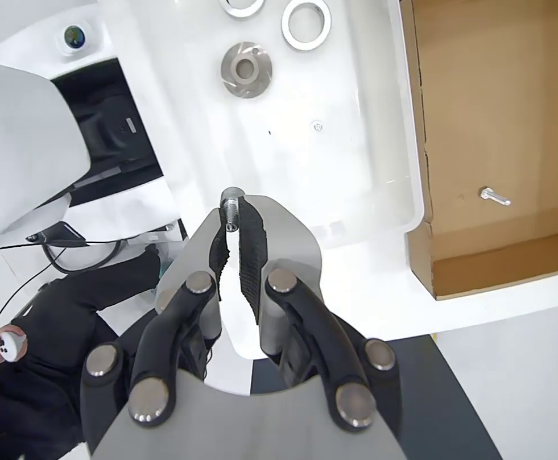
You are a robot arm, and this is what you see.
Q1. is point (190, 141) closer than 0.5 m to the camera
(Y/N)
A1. Y

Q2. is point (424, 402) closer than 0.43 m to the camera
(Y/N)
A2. N

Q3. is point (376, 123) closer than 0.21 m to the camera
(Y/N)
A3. N

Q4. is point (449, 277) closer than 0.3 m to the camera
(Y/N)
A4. N

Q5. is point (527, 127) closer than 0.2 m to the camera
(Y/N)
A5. N

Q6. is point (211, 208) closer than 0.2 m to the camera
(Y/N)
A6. N

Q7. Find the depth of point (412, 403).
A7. approx. 0.919 m

